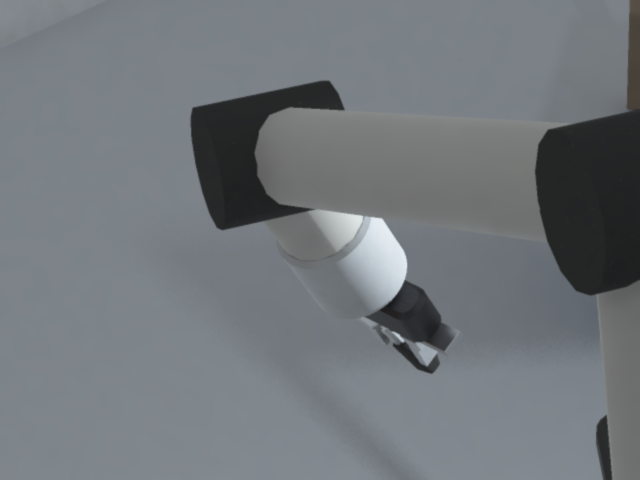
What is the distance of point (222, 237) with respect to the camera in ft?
11.70

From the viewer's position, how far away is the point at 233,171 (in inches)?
40.72

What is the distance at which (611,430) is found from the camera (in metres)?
0.83

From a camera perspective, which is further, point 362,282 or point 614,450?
point 362,282

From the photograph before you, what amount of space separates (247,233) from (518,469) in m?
0.86

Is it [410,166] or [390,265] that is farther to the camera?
[390,265]

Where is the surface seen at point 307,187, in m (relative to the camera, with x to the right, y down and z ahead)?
(-0.007, -0.028, 0.998)

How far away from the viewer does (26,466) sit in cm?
302.7

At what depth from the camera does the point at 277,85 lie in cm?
406.8

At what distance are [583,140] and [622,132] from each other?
17mm

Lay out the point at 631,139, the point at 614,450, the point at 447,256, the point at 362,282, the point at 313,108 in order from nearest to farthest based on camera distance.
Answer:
the point at 631,139, the point at 614,450, the point at 313,108, the point at 362,282, the point at 447,256

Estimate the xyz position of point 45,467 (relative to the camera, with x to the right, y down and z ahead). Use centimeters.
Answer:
(-44.2, 36.6, 302.2)

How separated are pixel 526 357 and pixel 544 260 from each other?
299 millimetres

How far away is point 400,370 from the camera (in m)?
3.18

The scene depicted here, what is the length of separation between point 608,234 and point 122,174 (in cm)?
307.8

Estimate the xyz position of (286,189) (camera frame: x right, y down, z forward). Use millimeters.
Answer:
(-18, -27, 1021)

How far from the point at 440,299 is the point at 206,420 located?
0.51m

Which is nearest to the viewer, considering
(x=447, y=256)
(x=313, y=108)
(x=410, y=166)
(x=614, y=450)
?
(x=614, y=450)

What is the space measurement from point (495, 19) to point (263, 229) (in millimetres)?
980

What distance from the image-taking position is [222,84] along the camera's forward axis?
4.09m

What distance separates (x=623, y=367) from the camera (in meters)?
0.81

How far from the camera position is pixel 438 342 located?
3.826 feet

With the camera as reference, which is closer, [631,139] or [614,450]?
[631,139]
